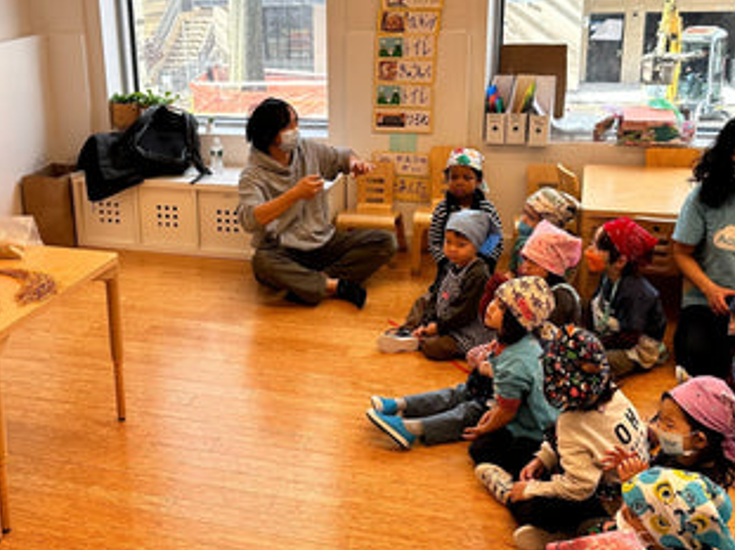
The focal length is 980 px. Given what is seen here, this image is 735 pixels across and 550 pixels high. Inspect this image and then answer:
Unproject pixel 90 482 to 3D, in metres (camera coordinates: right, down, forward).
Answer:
(-1.00, 0.75, 3.51)

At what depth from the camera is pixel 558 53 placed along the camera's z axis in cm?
556

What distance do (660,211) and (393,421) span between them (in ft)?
5.52

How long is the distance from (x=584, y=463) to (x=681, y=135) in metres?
2.92

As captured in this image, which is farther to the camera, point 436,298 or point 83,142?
point 83,142

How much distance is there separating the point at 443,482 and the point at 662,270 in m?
1.81

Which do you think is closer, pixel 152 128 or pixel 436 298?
pixel 436 298

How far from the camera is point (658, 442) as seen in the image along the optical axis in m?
3.37

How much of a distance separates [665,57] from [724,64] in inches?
11.8

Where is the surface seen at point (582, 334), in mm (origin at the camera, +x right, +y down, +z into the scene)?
(628, 172, 3027)

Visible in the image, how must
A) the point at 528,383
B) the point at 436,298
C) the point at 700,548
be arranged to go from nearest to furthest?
the point at 700,548, the point at 528,383, the point at 436,298

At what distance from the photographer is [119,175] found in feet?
18.9

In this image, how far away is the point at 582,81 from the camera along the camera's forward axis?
18.8 ft

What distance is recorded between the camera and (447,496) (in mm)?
3491

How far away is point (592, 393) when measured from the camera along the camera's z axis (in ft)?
9.79

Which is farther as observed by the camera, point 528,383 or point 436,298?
point 436,298

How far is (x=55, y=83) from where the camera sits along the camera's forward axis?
6.12 meters

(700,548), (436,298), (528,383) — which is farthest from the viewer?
(436,298)

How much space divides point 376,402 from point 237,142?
9.26 ft

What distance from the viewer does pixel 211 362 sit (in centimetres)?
449

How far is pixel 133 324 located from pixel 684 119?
3179mm

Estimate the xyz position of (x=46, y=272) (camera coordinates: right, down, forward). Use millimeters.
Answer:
(-1136, -6, 3377)

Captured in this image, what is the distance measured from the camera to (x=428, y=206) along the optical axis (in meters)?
5.63
